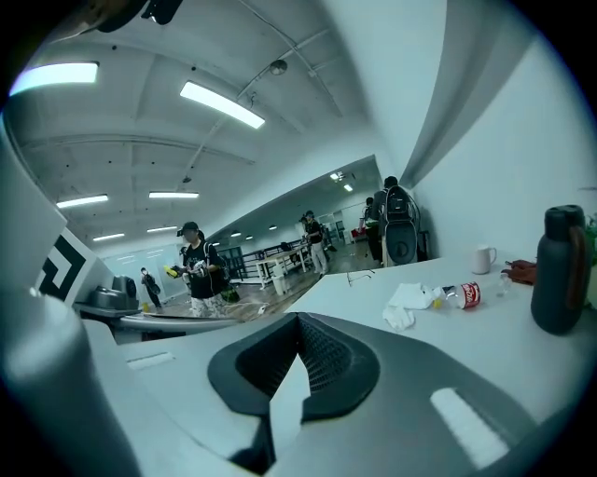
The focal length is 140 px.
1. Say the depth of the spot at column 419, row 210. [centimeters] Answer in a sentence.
The depth of the spot at column 419, row 210 is 151 centimeters.
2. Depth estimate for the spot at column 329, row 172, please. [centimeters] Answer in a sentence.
The camera sees the spot at column 329, row 172 at a depth of 240 centimeters.
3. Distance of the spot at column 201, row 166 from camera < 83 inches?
Nope.
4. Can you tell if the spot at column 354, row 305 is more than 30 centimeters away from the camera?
Yep.
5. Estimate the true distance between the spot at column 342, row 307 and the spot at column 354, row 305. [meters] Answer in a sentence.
The straight-line distance between the spot at column 342, row 307 and the spot at column 354, row 305 is 0.04 meters.
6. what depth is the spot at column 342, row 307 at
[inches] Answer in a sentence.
Measured from the camera, the spot at column 342, row 307 is 18 inches away.
